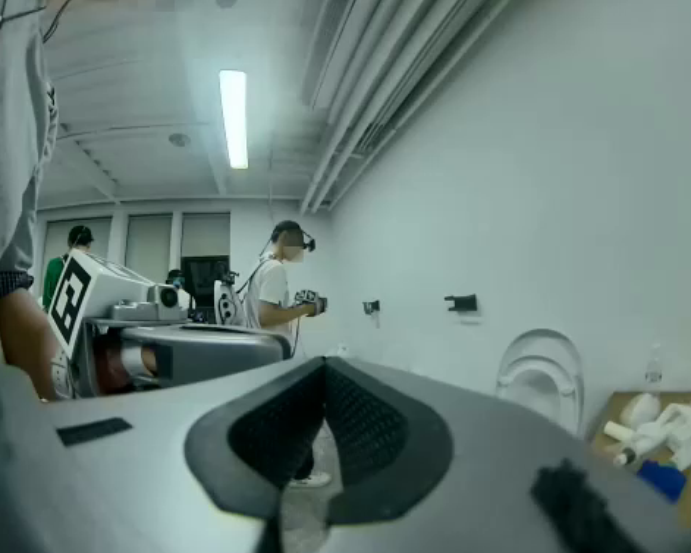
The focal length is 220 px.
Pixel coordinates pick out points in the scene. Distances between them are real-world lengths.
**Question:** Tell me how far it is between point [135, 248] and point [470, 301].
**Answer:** Looks like 369.2 centimeters.

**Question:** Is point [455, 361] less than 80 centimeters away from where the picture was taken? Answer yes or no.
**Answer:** No.

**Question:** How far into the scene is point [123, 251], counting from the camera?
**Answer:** The camera is 213.1 centimeters from point [123, 251].

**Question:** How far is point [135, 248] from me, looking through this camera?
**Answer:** Estimated at 222.5 centimeters.

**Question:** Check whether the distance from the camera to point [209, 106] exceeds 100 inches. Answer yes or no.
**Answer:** No.

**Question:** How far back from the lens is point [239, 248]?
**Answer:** It's 262.4 centimeters away.

